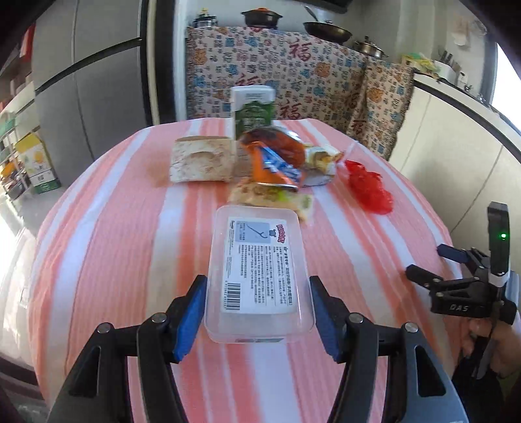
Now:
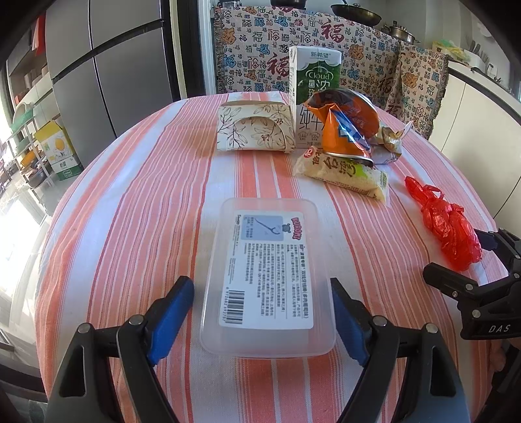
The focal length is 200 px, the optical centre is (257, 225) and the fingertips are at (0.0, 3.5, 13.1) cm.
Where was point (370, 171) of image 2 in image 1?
[292, 196]
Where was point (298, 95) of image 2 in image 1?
[236, 132]
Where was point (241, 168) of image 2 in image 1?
[188, 197]
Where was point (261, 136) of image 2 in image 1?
[206, 168]
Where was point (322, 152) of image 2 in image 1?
[252, 181]
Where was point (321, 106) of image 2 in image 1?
[249, 143]
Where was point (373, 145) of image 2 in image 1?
[307, 170]
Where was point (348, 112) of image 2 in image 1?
[274, 146]
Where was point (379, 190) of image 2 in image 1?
[301, 212]
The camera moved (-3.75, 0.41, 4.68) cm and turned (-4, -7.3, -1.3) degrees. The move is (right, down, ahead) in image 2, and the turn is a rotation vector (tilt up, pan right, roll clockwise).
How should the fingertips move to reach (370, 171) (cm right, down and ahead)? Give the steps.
In image 1: (292, 196)
Lens distortion: too large to triangulate
Depth by eye ≈ 16.0 cm
Right of the camera ≈ 10.5 cm
Down from the camera ≈ -5.0 cm
From the fingertips = (right, down, depth) - fingertips = (10.5, -5.0, 16.0) - (0.0, 3.5, 13.1) = (10.5, -8.5, 2.9) cm
Would the fingertips close on that exact spot? no
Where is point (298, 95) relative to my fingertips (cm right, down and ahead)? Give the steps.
In image 1: (236, 132)
Lens distortion: too large to triangulate
Depth by eye ≈ 16.9 cm
Right of the camera ≈ 4.2 cm
Down from the camera ≈ -13.2 cm
From the fingertips = (right, down, depth) - fingertips = (4.2, -13.2, 16.9) - (0.0, 3.5, 13.1) = (4.2, -16.7, 3.8) cm
Would the fingertips close on that exact spot? no
